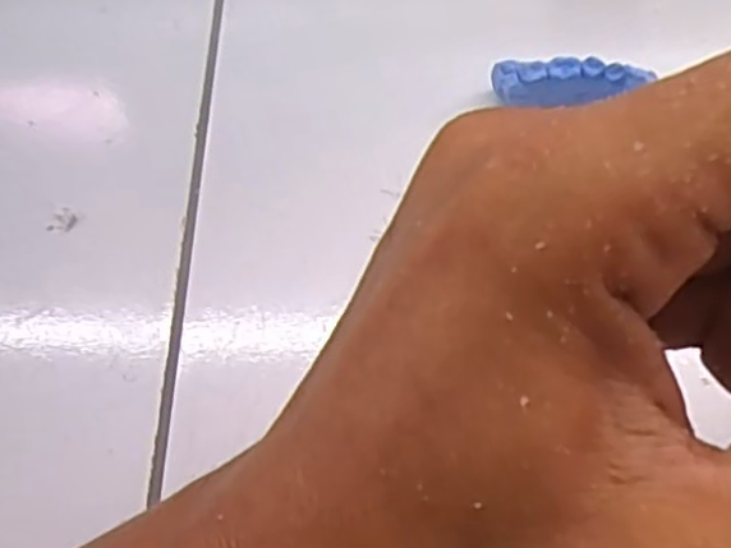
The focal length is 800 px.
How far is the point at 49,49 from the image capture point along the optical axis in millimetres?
719

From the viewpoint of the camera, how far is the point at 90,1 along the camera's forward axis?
2.459 ft

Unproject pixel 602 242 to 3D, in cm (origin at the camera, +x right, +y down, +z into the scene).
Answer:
(3.1, -0.4, 10.8)

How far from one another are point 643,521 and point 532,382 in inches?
0.98

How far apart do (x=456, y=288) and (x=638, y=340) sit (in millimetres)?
27

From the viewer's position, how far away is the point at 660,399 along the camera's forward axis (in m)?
0.125

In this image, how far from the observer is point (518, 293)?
111mm

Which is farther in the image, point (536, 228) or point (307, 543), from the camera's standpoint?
point (307, 543)

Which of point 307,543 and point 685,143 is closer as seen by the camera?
point 685,143

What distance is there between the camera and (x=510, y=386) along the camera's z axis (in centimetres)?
11.2

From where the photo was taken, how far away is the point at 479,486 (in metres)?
0.115

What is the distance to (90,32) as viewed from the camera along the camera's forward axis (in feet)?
2.474

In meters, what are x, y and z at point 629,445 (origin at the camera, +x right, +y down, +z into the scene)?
(0.038, 0.024, 0.120)

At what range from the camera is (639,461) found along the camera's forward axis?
119 mm

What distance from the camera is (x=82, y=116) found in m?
0.757

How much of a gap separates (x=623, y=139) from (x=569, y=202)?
0.036 ft

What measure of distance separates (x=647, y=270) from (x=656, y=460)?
1.11 inches

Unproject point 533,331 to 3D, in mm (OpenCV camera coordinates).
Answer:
(23, 8, 111)

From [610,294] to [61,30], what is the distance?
73.0cm
